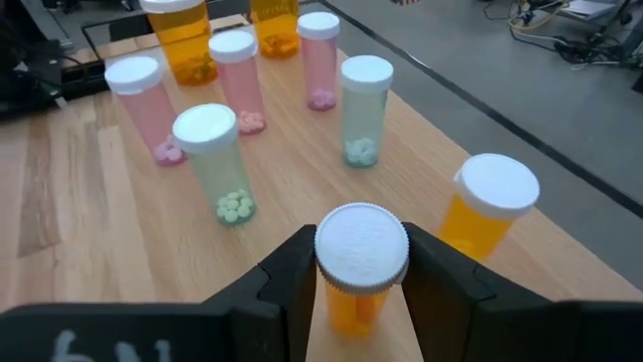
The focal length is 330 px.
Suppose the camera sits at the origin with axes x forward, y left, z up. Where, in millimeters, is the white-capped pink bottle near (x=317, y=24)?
[198, 5, 96]
